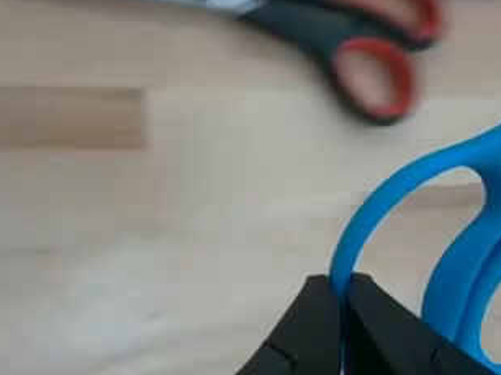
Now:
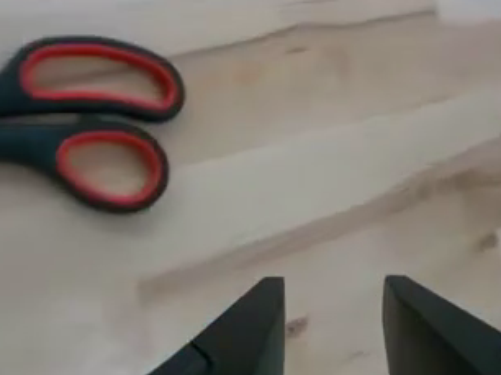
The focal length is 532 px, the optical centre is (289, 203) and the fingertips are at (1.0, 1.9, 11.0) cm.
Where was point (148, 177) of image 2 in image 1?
[397, 97]
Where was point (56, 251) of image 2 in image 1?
[309, 141]
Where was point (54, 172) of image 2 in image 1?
[329, 68]
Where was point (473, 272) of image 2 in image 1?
out of view
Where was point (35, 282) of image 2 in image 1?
[287, 164]
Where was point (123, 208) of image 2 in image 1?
[373, 119]
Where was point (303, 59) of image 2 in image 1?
out of view
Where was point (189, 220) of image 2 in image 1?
[419, 146]
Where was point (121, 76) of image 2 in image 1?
out of view
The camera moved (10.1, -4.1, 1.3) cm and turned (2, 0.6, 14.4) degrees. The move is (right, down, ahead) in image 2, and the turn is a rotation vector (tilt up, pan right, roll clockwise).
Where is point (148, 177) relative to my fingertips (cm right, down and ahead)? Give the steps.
Match in image 1: (397, 97)
Lens distortion: small
With the camera's turn undone = (397, 97) rotated by (-2, -0.6, -14.4) degrees = (363, 94)
Parallax in x = 363 - 148 = 215 px
Pixels from centre = 363 - 289 = 74 px
Depth = (focal length · move right - pixels from centre · move ahead) / parallax = (532 · 10.1 - 74 · 1.3) / 215 = (5373.2 - 96.2) / 215 = 5277 / 215 = 24.5 cm
Right of the camera = (x - centre x) · depth / focal length = (148 - 289) · 24.5 / 532 = -6.5 cm
Down from the camera = (y - centre y) · depth / focal length = (177 - 203) · 24.5 / 532 = -1.2 cm
Offset = (right, down, depth) - fingertips = (-6.5, -1.2, 24.5) - (1.0, 1.9, 11.0) = (-7.5, -3.1, 13.5) cm
If I closed now, would that point be between the fingertips? no
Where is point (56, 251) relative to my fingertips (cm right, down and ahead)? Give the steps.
Match in image 1: (309, 141)
Lens distortion: small
With the camera's turn undone = (309, 141) rotated by (-2, -0.6, -14.4) degrees = (290, 157)
Parallax in x = 290 - 56 = 234 px
Pixels from centre = 290 - 289 = 1 px
Depth = (focal length · move right - pixels from centre · move ahead) / parallax = (532 · 10.1 - 1 · 1.3) / 234 = (5373.2 - 1.3) / 234 = 5371.9 / 234 = 23.0 cm
Right of the camera = (x - centre x) · depth / focal length = (56 - 289) · 23.0 / 532 = -10.1 cm
Down from the camera = (y - centre y) · depth / focal length = (251 - 203) · 23.0 / 532 = 2.1 cm
Offset = (right, down, depth) - fingertips = (-10.1, 2.1, 23.0) - (1.0, 1.9, 11.0) = (-11.1, 0.2, 12.0) cm
If I closed now, would that point be between the fingertips? no
